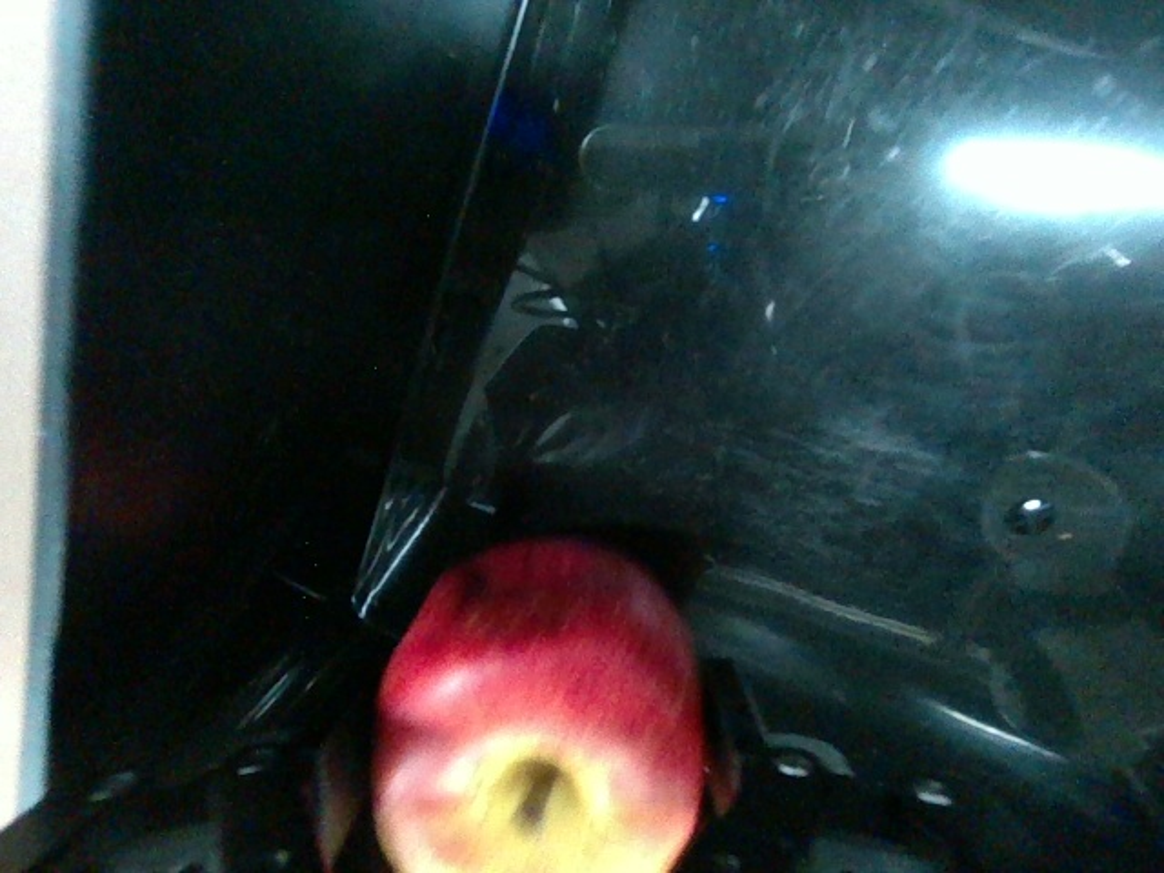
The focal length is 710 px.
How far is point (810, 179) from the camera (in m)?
0.145
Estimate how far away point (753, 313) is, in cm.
15.7
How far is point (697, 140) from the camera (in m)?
0.146
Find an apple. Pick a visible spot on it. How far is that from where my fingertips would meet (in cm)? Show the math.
Where the fingertips would meet: pixel (543, 710), depth ≈ 16.4 cm
Apple: pixel (539, 728), depth ≈ 12.3 cm
Ahead = object depth − fingertip depth = 12.3 − 16.4 = -4.1 cm
Right of the fingertips ≈ 0.2 cm
Down from the fingertips ≈ -1.2 cm
Total distance = √(ahead² + right² + down²) = √((-4.1)² + 0.2² + (-1.2)²) = 4.3 cm
